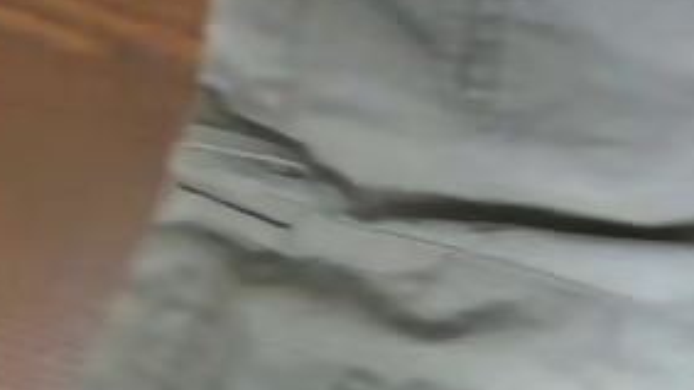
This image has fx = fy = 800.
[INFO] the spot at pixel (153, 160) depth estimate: 32.3 cm.
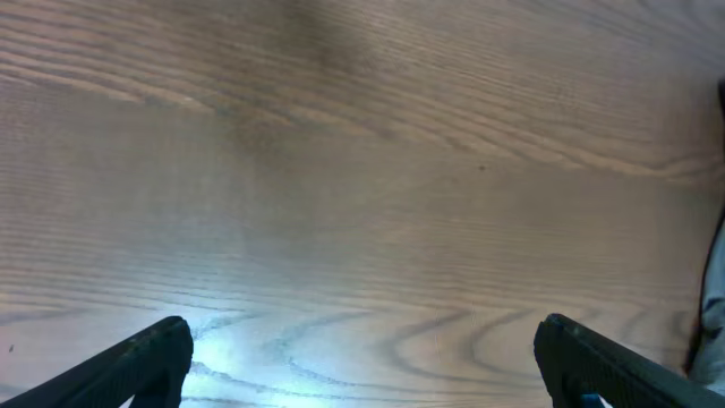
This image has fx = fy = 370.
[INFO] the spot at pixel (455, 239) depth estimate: 41.2 cm.
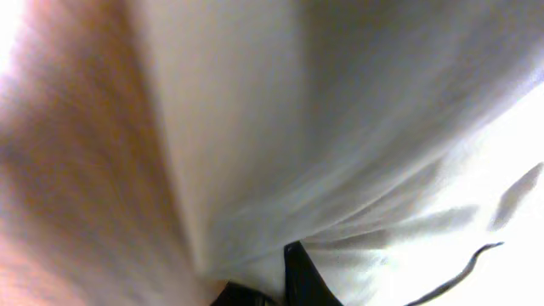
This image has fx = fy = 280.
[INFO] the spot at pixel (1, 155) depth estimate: 6.6 cm.
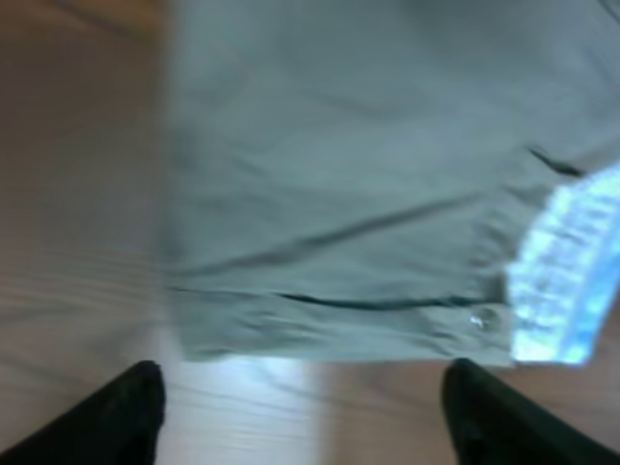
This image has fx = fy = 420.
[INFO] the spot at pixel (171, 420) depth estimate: 33.8 cm.
